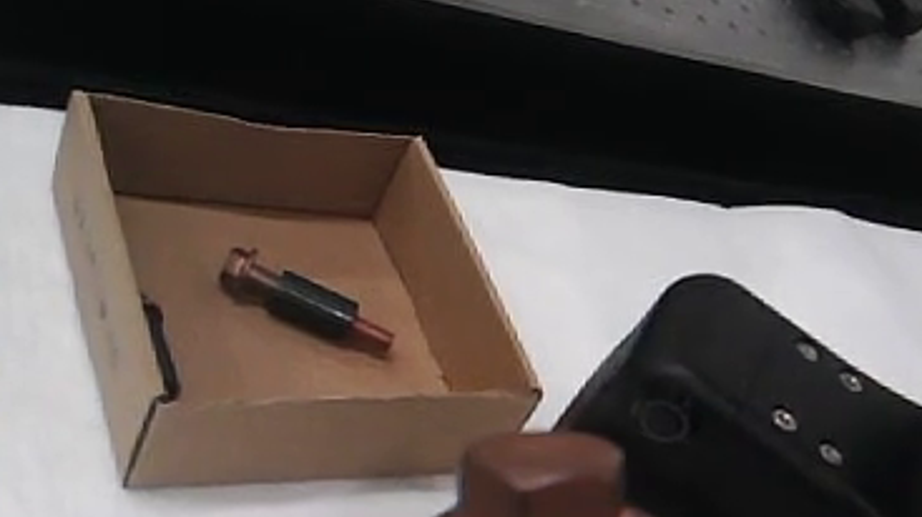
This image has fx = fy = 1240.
The box lies at roughly 40.8 cm from the camera.
Edge to edge, the box spans 15.4 cm.
